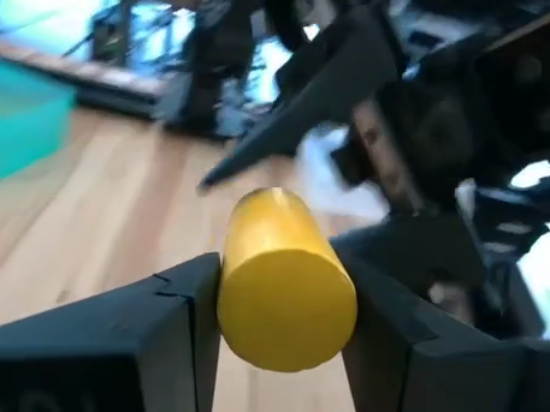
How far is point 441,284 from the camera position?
15.6 centimetres

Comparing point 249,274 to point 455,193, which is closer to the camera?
point 249,274

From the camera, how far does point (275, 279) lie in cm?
8.2

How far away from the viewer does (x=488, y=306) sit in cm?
16.8

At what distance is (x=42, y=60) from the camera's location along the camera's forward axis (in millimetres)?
610

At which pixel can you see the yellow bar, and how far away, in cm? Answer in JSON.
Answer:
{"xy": [289, 285], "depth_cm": 8.2}

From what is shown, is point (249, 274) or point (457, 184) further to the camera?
point (457, 184)

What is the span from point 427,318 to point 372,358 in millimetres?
15

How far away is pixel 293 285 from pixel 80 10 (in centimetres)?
419.4

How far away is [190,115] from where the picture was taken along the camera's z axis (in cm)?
53.6

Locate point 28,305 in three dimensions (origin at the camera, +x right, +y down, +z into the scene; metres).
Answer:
(-0.177, 0.072, 0.262)

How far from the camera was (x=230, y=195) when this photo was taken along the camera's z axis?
0.460 metres

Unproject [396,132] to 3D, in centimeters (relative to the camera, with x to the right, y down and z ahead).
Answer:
(4.9, -3.0, 16.6)

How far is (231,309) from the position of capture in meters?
0.082

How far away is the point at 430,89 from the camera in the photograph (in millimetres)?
158

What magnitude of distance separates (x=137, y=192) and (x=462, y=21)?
325 mm

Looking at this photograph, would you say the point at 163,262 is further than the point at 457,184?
Yes

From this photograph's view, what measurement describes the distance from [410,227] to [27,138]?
0.370 meters
